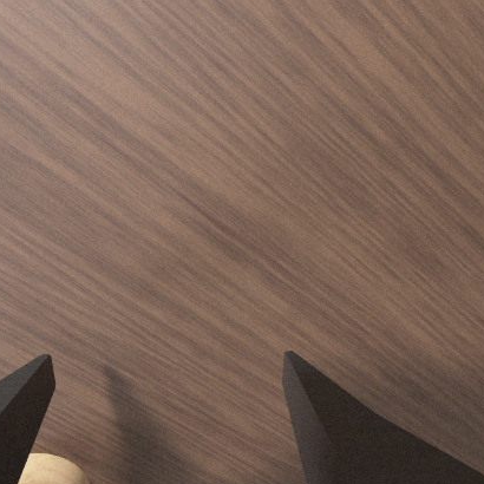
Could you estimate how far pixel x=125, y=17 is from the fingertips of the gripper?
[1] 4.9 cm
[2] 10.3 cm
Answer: [2]
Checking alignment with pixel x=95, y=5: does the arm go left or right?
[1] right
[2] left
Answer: [2]
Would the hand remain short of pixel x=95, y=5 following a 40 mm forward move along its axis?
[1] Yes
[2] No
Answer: [2]
